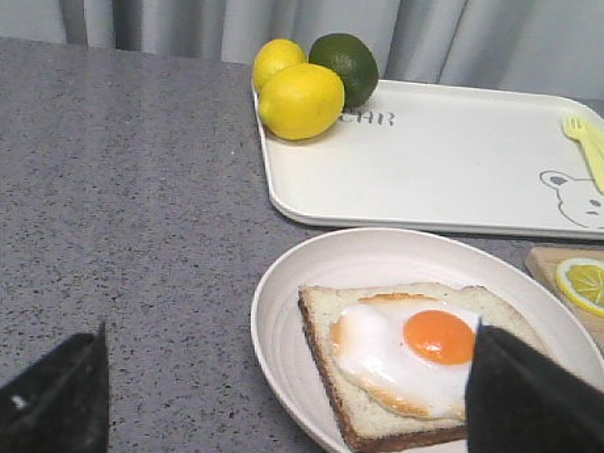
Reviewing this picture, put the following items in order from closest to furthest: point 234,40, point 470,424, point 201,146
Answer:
1. point 470,424
2. point 201,146
3. point 234,40

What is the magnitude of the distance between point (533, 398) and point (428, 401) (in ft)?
0.81

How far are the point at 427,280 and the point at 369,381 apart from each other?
0.12m

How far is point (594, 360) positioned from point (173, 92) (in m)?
0.43

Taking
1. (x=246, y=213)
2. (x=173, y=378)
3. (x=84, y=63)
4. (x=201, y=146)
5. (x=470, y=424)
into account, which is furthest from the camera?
(x=84, y=63)

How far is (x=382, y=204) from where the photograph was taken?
20.22 inches

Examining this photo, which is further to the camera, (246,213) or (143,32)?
(143,32)

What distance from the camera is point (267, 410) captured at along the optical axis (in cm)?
33.4

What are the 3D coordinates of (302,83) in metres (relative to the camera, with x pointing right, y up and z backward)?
(0.000, 0.121, -0.544)

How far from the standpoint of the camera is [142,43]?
2.354 ft

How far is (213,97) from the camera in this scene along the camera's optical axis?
62.4cm

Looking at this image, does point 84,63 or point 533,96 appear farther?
point 533,96

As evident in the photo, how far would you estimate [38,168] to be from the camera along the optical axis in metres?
0.48

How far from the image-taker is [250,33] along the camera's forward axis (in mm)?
698

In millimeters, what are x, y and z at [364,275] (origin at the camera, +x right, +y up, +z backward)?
(41, -32, -428)

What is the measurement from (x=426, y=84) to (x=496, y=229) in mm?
256

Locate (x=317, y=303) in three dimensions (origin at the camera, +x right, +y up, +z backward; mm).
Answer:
(9, -45, -377)

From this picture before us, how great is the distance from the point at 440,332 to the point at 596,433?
0.939 ft

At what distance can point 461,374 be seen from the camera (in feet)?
1.12

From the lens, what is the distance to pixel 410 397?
1.065ft

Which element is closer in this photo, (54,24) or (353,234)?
(353,234)

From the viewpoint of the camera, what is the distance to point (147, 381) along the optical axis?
336 mm

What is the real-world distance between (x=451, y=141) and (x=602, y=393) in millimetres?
560
